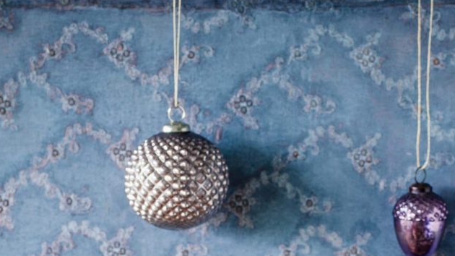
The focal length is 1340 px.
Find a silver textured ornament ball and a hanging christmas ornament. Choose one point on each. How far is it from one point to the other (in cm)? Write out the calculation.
Silver textured ornament ball: at (176, 178), depth ~ 129.0 cm
Hanging christmas ornament: at (419, 221), depth ~ 132.7 cm
Difference across the image ~ 24.0 cm
Depth difference = 132.7 - 129.0 = 3.7 cm
Distance = sqrt(difference across the image**2 + depth difference**2) = sqrt(24.0**2 + 3.7**2) = 24.3 cm
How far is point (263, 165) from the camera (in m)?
1.403
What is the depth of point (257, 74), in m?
1.388
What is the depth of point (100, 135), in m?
1.397
